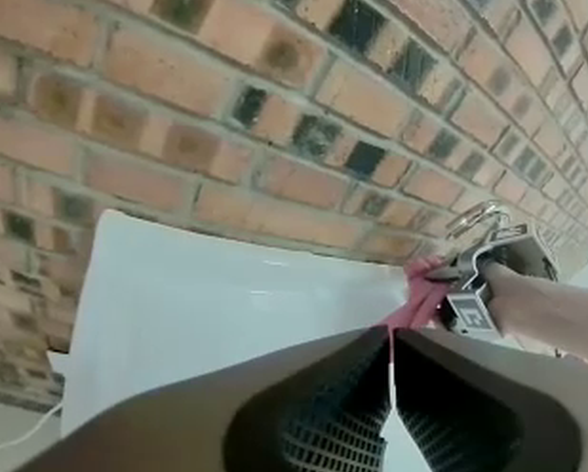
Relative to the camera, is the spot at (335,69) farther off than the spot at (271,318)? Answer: no
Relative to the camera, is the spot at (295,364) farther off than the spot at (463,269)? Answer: no
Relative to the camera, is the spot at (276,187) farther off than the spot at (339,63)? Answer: yes
